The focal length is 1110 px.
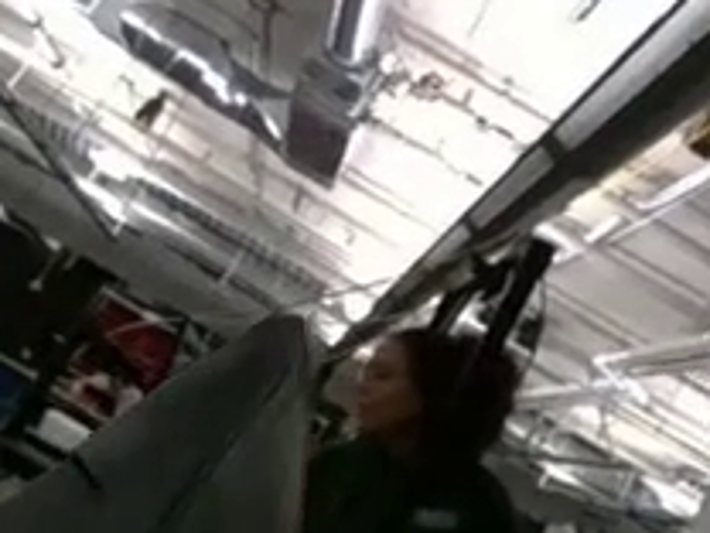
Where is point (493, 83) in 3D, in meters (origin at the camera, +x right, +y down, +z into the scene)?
(0.533, -0.701, 4.182)

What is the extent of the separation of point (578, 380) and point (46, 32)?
3.231 meters

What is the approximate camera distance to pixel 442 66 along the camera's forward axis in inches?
170.33

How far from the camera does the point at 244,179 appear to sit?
18.857 feet

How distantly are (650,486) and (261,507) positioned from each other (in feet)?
18.902

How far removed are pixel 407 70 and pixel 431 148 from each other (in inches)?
15.18

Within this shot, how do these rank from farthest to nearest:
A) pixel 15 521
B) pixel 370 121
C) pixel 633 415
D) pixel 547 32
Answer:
1. pixel 633 415
2. pixel 370 121
3. pixel 547 32
4. pixel 15 521

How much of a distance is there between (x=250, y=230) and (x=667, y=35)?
3.888 metres

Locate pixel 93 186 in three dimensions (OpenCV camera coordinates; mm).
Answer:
(-1328, -418, 5749)

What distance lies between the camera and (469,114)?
4391 mm

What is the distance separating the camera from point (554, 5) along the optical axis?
339.1 cm

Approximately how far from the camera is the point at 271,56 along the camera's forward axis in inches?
210.44

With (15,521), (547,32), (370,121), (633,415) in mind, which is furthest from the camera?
(633,415)

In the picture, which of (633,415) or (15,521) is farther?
(633,415)

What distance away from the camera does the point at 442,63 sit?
169.24 inches

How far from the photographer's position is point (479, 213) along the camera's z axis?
3606 mm

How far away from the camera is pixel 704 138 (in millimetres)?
3513

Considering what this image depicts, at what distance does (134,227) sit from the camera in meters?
5.748

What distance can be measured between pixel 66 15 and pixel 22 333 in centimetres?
154.7

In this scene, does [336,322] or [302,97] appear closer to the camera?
[302,97]

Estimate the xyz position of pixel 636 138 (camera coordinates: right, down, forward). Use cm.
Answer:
(63.5, -28.8, 244.4)

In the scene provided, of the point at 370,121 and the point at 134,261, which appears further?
the point at 134,261

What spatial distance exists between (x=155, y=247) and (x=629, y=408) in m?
2.529
